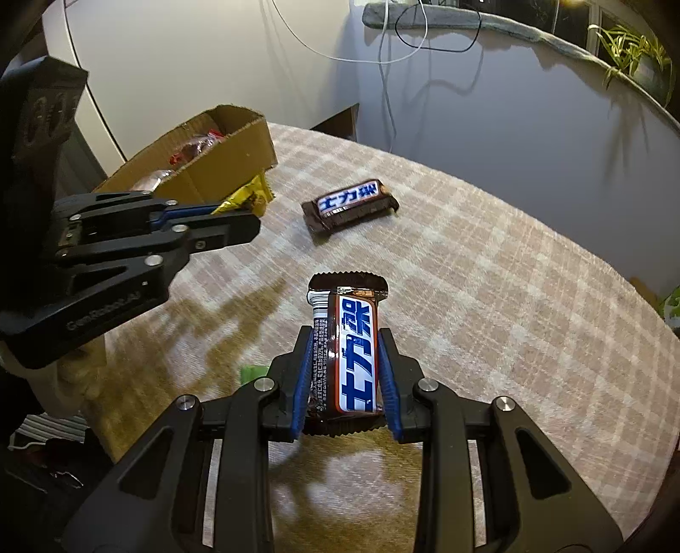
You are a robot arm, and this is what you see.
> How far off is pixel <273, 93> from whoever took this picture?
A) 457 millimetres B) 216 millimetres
A
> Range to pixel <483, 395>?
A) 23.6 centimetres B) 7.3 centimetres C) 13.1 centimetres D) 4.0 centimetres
C
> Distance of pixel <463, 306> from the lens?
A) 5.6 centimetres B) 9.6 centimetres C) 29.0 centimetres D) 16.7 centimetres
D
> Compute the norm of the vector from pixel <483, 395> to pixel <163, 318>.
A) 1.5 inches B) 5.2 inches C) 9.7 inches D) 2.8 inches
C
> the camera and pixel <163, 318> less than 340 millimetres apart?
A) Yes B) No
A
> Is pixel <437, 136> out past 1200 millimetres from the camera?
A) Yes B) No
B
